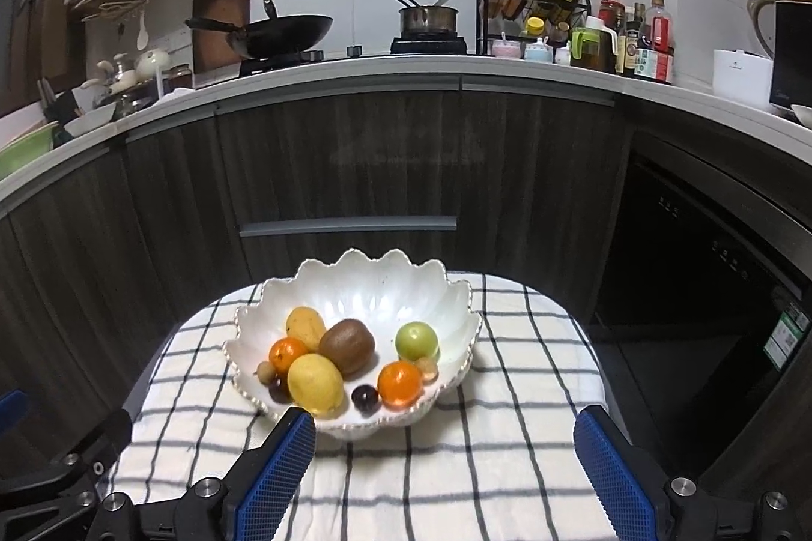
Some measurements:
Between the white bowl located at (386,293) and the green fruit located at (416,340), the lens is nearest to the green fruit.
The real-world width of the green fruit located at (416,340) is close to 47 mm.
Going straight from the green fruit located at (416,340) to the white bowl located at (386,293) covers 127 mm.
